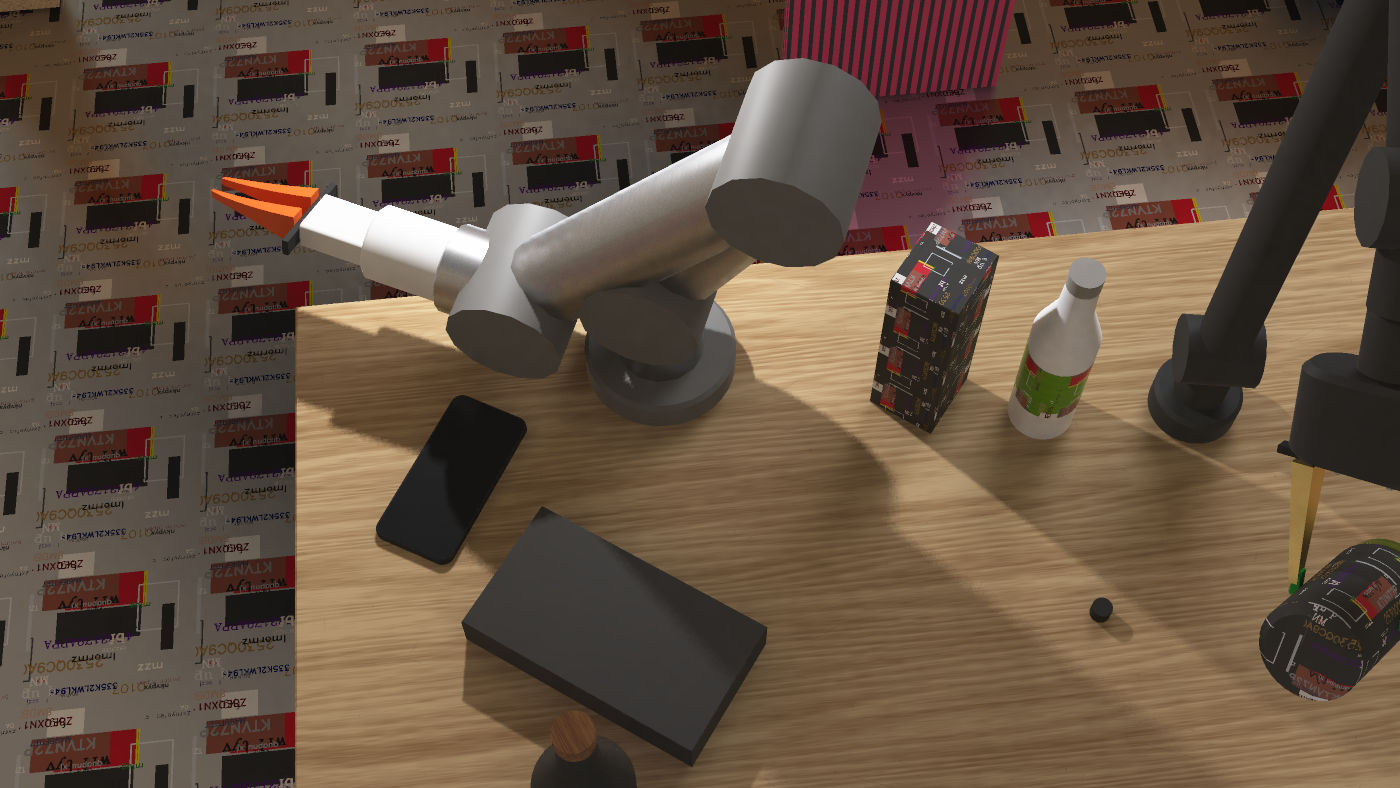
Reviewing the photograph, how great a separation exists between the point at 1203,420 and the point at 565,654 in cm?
60.9

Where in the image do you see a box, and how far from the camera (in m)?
(616, 634), 1.472 m

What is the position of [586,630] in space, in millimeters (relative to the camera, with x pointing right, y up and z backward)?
(-95, -199, -1474)

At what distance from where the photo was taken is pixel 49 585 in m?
2.550

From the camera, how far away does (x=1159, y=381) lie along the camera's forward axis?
1599 mm

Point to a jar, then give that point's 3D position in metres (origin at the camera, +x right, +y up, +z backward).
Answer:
(1336,623), at (0.395, -0.142, -1.088)

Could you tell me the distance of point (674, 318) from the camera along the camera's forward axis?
145.9 cm

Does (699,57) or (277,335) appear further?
(699,57)

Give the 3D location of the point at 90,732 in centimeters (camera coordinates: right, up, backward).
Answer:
(-84.9, -47.1, -244.1)

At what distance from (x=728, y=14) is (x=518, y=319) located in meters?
1.716

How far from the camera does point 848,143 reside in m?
1.294

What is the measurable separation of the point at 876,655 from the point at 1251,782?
0.324 metres

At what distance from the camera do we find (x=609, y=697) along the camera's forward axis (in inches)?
56.89

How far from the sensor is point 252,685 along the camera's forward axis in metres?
2.475

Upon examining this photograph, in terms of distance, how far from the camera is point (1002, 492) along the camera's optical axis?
5.191 ft

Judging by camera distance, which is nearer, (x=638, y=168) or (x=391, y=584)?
(x=391, y=584)

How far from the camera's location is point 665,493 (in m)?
1.582

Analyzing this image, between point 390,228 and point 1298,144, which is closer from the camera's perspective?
point 1298,144

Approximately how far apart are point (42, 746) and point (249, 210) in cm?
117.8
